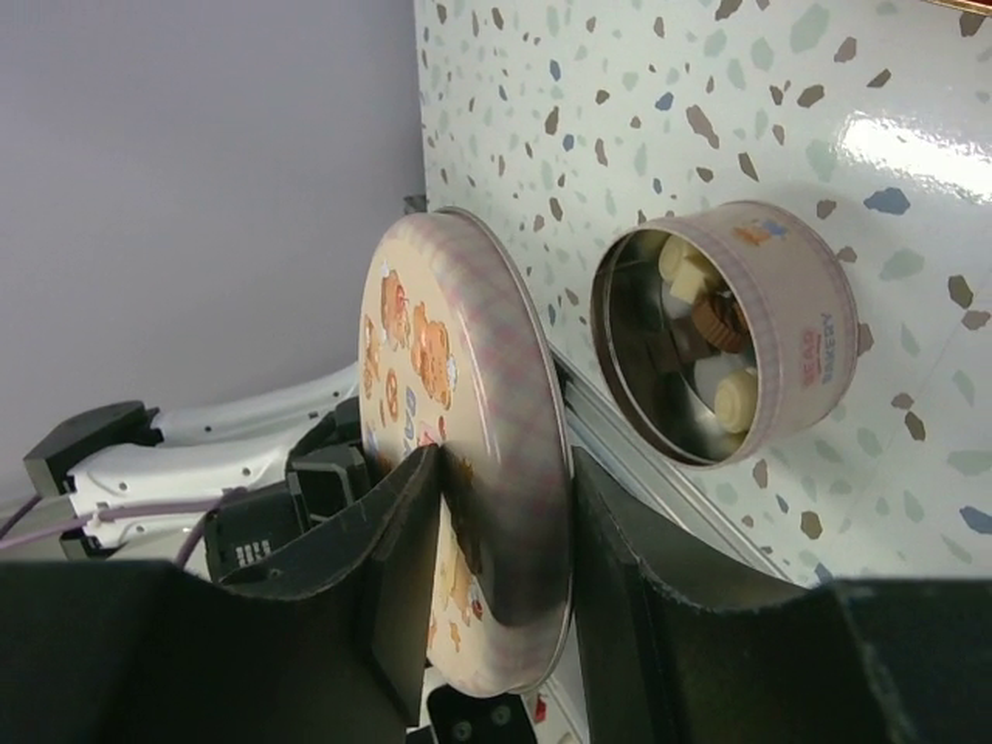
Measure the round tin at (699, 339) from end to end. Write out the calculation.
Physical size ≈ 14.8 cm
Endpoints: (601, 362), (853, 304)
Apparent size = √((853 − 601)² + (362 − 304)²) = 259 px
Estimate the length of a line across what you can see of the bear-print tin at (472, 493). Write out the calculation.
Physical size ≈ 11.5 cm
Endpoints: (433, 214), (500, 693)
Apparent size = √((500 − 433)² + (693 − 214)²) = 484 px
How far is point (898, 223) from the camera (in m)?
0.259
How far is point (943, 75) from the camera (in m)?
0.228
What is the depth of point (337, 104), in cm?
69.3
